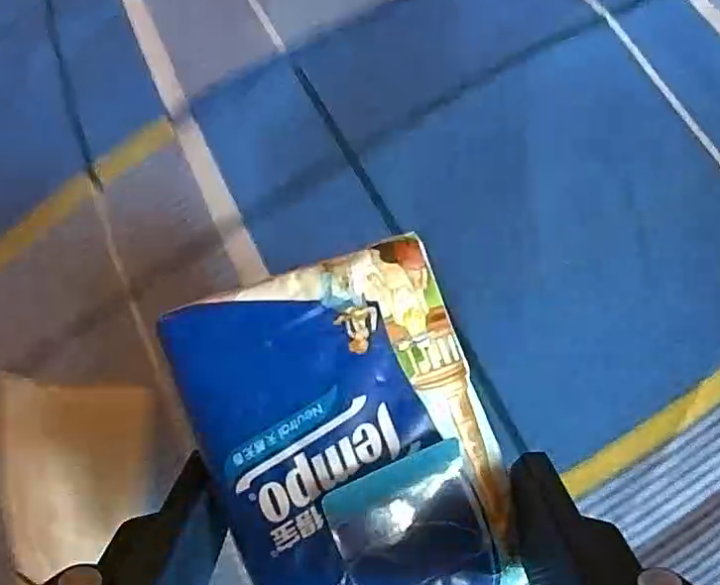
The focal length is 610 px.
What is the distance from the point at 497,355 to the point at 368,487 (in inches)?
2.73

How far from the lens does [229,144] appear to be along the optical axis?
0.637 ft

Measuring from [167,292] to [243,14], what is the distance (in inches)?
4.28

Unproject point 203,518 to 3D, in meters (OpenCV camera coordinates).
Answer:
(-0.027, 0.039, 0.098)

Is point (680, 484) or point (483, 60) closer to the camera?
point (680, 484)

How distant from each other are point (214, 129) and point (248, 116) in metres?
0.012

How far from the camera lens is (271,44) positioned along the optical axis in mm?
203

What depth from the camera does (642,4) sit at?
0.181m

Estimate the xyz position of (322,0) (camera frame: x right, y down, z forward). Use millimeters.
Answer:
(-14, -106, 204)

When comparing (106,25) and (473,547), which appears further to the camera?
(106,25)

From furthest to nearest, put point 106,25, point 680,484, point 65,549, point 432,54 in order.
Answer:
point 106,25 > point 432,54 > point 65,549 > point 680,484

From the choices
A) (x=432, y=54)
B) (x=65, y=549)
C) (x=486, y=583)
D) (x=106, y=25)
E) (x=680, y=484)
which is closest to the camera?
(x=486, y=583)

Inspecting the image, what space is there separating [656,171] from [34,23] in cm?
26.6

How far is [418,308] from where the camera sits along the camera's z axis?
11.0 centimetres

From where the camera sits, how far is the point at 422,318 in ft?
0.360

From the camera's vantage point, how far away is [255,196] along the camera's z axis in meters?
0.186

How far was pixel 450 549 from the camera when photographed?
3.96 inches

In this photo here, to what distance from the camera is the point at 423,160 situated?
0.178 m

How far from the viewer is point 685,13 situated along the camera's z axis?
7.01 inches

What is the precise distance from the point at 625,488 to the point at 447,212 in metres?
0.091

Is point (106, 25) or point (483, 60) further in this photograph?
point (106, 25)

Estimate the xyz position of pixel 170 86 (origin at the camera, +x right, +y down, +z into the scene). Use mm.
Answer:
(-69, -75, 206)

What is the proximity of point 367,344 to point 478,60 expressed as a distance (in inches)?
4.75
